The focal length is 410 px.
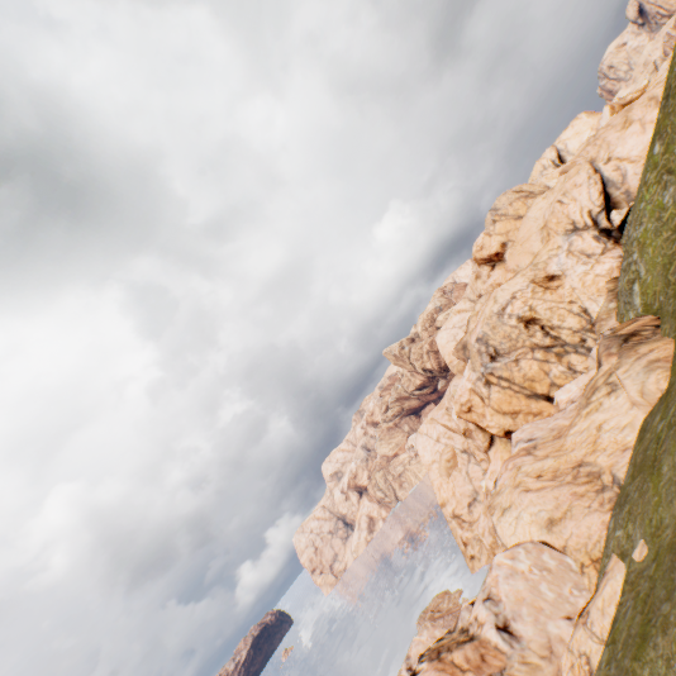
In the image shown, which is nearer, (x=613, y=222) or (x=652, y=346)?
(x=652, y=346)

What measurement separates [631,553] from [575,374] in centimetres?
3070

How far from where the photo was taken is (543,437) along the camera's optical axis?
34.4m

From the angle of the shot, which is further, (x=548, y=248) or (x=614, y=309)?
(x=548, y=248)

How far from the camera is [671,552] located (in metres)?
14.4

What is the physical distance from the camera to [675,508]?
1569 centimetres

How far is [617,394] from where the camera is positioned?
28665 millimetres

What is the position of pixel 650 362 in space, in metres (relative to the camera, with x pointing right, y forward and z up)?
(19.50, 25.26, -1.43)

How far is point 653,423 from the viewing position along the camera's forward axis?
22.2 meters

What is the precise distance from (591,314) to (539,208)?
1892 centimetres

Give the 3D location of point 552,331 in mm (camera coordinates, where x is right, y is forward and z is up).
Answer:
(25437, 47536, 1005)

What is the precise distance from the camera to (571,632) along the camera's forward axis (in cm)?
1933

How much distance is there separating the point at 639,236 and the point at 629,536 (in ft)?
89.8

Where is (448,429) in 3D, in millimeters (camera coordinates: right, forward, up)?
(20492, 74499, -16300)

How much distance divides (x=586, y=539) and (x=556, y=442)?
9.39 metres

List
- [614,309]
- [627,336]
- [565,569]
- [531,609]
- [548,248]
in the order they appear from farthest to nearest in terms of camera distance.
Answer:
[548,248], [614,309], [627,336], [565,569], [531,609]

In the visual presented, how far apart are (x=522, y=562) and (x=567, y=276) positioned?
36314 mm

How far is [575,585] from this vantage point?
71.9ft

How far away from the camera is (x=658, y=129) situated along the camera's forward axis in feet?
114

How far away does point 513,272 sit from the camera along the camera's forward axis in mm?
62129

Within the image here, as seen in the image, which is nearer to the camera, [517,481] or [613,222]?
[517,481]

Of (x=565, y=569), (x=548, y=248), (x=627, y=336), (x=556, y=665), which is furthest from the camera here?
(x=548, y=248)

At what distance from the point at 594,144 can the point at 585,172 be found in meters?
3.79
